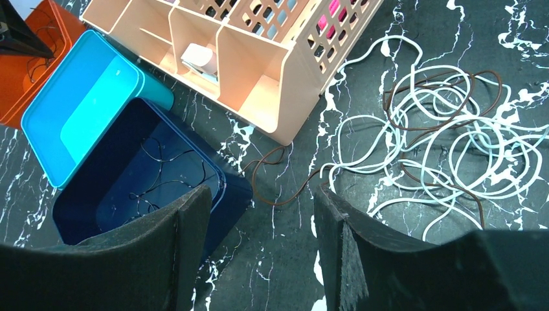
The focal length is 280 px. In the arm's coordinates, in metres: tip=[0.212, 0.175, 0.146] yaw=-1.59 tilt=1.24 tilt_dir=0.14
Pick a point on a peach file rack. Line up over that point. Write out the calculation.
Peach file rack: at (267, 63)
Spot straight below the gripper: (324, 218)
Gap right in the picture ~ -0.036 m
Gap up in the picture ~ 0.153 m
Picture right, in the arm's axes = (cos(yaw), sin(yaw)) = (cos(-1.59), sin(-1.59)) = (-0.019, -1.000)
Picture up, in the arm's axes = (-sin(yaw), cos(yaw)) = (1.000, -0.019)
Move = gap right * picture right + gap up * picture up = -0.036 * (-0.019, -1.000) + 0.153 * (1.000, -0.019) = (0.154, 0.033) m
Goal = tip + move = (0.212, 0.175) + (0.154, 0.033) = (0.366, 0.208) m
Distance to move = sqrt(0.154**2 + 0.033**2) = 0.157 m
Already lined up (within 0.02 m)? 0.157 >= 0.02, so no
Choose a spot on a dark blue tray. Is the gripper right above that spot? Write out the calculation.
Dark blue tray: at (96, 204)
Spot straight below the gripper: (324, 218)
Gap right in the picture ~ -0.312 m
Gap up in the picture ~ 0.035 m
Picture right, in the arm's axes = (cos(yaw), sin(yaw)) = (cos(-1.59), sin(-1.59)) = (-0.019, -1.000)
Picture up, in the arm's axes = (-sin(yaw), cos(yaw)) = (1.000, -0.019)
Move = gap right * picture right + gap up * picture up = -0.312 * (-0.019, -1.000) + 0.035 * (1.000, -0.019) = (0.041, 0.311) m
Goal = tip + move = (0.212, 0.175) + (0.041, 0.311) = (0.253, 0.486) m
Distance to move = sqrt(0.041**2 + 0.311**2) = 0.314 m
Lined up (within 0.02 m)? 0.314 >= 0.02, so no
